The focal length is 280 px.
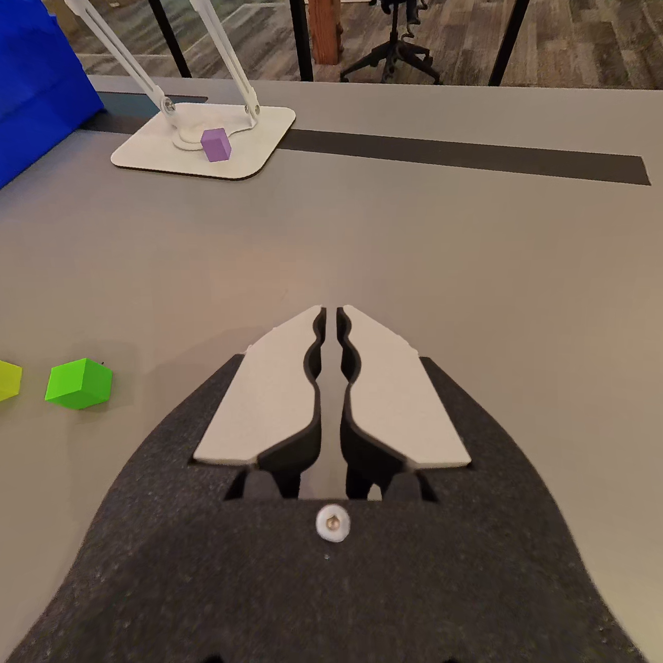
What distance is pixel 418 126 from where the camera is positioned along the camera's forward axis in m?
0.353

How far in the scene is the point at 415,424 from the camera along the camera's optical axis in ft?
0.235

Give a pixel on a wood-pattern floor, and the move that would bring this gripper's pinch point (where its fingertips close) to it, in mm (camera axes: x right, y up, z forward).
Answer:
[592, 43], offset (1816, 1998, 1796)

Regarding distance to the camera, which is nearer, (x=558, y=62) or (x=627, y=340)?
(x=627, y=340)

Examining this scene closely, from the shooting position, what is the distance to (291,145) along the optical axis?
1.183ft

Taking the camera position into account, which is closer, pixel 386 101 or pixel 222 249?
pixel 222 249

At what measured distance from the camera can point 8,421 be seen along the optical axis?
0.697ft

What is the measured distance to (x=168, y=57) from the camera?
2537 millimetres

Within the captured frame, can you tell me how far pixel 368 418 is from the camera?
0.073m

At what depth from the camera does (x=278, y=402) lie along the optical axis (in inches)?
3.02

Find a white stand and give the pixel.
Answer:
[201, 143]

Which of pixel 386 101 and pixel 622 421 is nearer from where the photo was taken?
pixel 622 421

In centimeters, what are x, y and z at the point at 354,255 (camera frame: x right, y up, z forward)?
(2.1, 7.1, 26.1)

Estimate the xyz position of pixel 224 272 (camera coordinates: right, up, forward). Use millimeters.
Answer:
(-102, 56, 266)

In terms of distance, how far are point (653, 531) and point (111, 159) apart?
2.039 ft

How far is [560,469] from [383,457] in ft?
0.545

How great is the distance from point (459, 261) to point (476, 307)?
0.162ft

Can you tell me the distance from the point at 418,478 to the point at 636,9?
3.968 m

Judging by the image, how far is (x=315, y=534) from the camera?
1.89 inches

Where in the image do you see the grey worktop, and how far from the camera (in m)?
[430,233], 0.264 m
